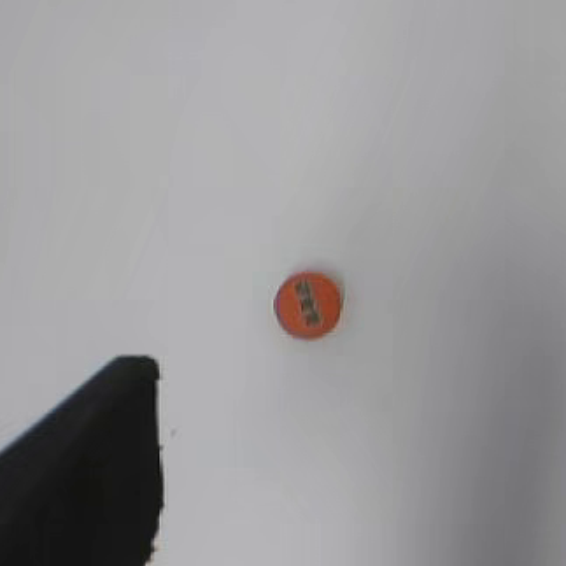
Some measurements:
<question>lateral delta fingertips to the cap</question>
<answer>31 mm left</answer>
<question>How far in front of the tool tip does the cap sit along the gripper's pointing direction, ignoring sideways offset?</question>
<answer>230 mm</answer>
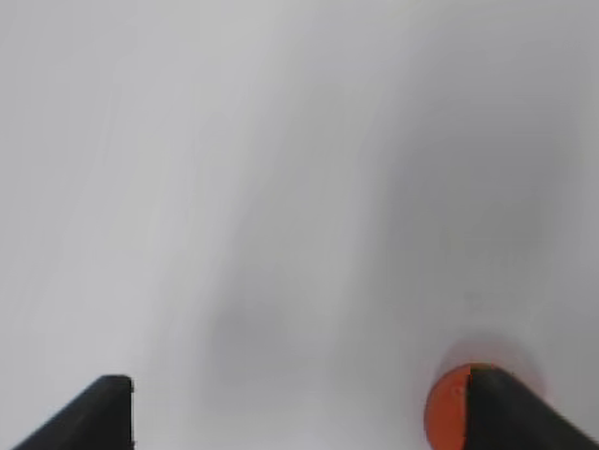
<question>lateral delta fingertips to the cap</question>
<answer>38 mm right</answer>
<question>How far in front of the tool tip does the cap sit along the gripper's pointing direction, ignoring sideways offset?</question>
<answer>37 mm</answer>
